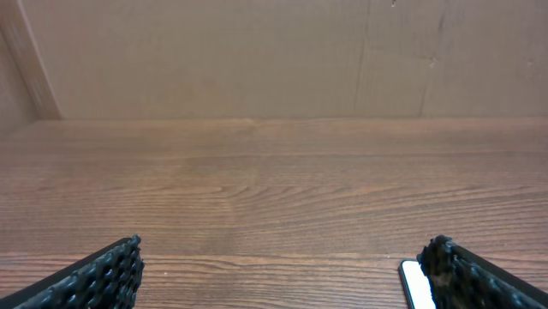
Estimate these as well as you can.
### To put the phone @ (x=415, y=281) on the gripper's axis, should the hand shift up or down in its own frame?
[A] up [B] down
[B] down

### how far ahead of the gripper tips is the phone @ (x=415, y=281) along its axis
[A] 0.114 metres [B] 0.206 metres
[A] 0.114 metres

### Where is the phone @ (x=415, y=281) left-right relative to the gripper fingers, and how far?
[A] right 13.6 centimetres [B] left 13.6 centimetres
[A] right 13.6 centimetres

